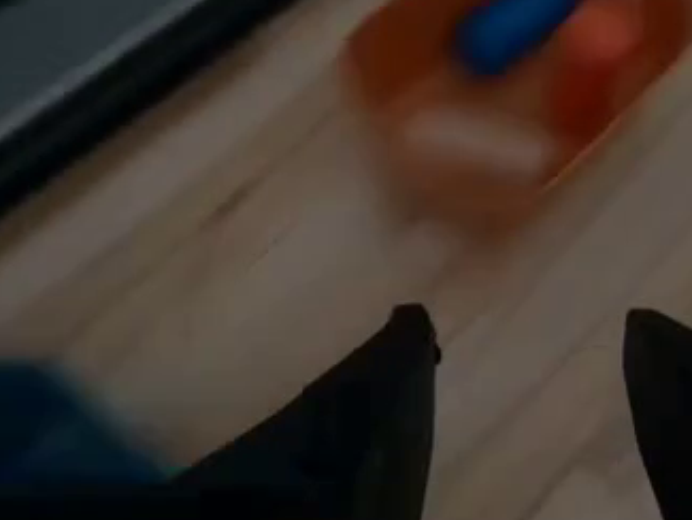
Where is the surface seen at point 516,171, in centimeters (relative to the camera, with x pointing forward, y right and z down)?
(28.4, 7.2, -3.7)

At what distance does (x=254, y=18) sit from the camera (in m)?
0.350

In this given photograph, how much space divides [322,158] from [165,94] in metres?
0.082

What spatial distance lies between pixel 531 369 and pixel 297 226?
12.0 cm

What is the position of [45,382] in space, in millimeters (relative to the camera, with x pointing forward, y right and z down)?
(250, -96, 40)

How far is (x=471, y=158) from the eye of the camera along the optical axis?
28.8cm

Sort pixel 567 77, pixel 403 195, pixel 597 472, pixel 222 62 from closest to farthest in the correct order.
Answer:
pixel 597 472, pixel 567 77, pixel 403 195, pixel 222 62

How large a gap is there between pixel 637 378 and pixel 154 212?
10.38 inches

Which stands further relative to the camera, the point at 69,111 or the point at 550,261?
the point at 69,111

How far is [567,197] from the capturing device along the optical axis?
0.307 m

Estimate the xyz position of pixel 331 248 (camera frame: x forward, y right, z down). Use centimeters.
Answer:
(31.1, -0.5, -0.5)

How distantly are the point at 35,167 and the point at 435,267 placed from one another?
7.04 inches

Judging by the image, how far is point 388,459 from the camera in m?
0.071

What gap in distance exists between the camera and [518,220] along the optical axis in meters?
0.305

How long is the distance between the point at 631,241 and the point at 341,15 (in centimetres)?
18.5

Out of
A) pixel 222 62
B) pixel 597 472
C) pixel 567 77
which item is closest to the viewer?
pixel 597 472

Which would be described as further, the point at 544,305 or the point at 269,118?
the point at 269,118

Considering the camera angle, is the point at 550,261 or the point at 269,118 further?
the point at 269,118

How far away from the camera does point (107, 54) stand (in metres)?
0.336

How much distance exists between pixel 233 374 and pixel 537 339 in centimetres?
12.6

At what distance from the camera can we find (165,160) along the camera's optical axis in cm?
33.4

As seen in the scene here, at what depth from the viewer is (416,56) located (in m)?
0.316

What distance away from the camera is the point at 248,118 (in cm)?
33.8
